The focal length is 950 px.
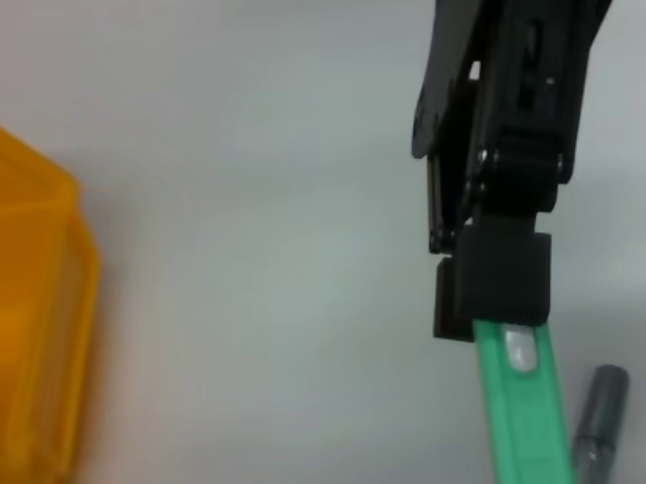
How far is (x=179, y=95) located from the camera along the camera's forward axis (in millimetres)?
528

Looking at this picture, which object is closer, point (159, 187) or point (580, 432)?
point (580, 432)

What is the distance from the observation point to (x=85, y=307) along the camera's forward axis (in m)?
0.39

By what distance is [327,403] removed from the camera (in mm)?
374

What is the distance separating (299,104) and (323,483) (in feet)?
0.73

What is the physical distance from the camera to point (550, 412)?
21.5 cm

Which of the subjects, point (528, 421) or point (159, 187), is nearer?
point (528, 421)

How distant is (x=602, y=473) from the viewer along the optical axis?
1.065ft

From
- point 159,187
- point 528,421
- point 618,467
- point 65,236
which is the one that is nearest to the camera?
point 528,421

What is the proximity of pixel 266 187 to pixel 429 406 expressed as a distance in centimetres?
15.0

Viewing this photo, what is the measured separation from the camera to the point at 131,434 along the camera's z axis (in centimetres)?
38.2

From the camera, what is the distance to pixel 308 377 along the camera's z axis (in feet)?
1.26

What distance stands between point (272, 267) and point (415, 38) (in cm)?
16.9

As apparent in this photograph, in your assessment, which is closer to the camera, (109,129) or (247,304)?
(247,304)

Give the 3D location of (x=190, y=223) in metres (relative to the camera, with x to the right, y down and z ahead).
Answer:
(-0.063, -0.009, 0.458)

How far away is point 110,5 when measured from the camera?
1.970 feet

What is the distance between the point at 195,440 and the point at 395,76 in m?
0.23

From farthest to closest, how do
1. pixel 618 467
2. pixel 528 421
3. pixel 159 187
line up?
pixel 159 187 > pixel 618 467 > pixel 528 421

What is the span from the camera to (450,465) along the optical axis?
0.35m

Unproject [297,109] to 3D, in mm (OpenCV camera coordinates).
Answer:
(-13, -69, 500)

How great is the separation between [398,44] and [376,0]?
0.04m

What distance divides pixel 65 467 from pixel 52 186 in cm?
11.7

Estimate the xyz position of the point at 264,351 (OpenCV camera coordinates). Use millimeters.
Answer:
(-24, 46, 398)
